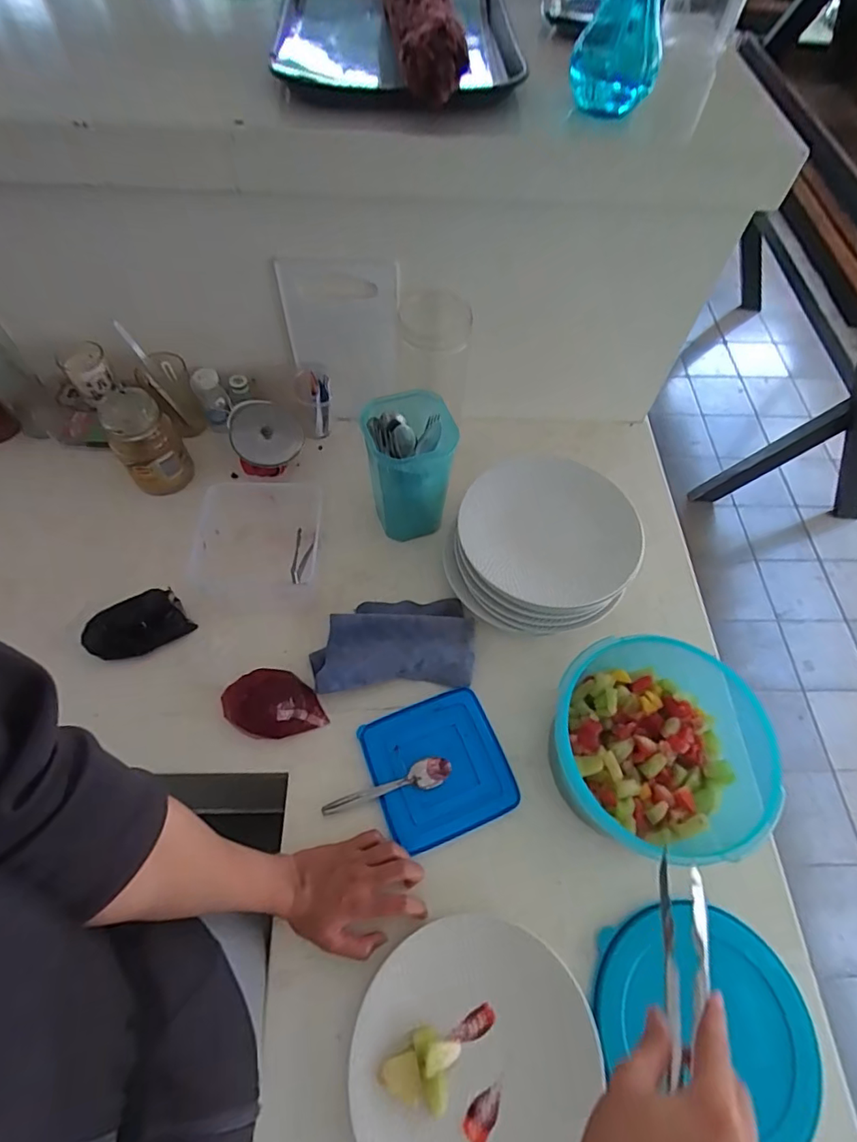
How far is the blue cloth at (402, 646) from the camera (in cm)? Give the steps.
Opposite edges: (309, 657), (474, 650)
True size: about 19.4 cm
Apparent size = sqrt((474 - 309)^2 + (657 - 650)^2) = 165 px
Focal length: about 520 px
Distance from the camera = focal length * true size / apparent size = 520 * 19.4 / 165 = 61.1 cm
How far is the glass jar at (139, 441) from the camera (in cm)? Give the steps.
Opposite edges: (111, 392), (181, 490)
True size: about 15.7 cm
Apparent size = sqrt((181 - 111)^2 + (490 - 392)^2) = 120 px
Distance from the camera = focal length * true size / apparent size = 520 * 15.7 / 120 = 68.0 cm
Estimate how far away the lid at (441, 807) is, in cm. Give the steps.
Opposite edges: (406, 706), (462, 836)
True size: about 15.0 cm
Apparent size = sqrt((462 - 406)^2 + (836 - 706)^2) = 142 px
Distance from the camera = focal length * true size / apparent size = 520 * 15.0 / 142 = 54.9 cm
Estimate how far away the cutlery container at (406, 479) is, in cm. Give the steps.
Opposite edges: (403, 392), (429, 535)
True size: about 18.1 cm
Apparent size = sqrt((429 - 403)^2 + (535 - 392)^2) = 145 px
Distance from the camera = focal length * true size / apparent size = 520 * 18.1 / 145 = 64.9 cm
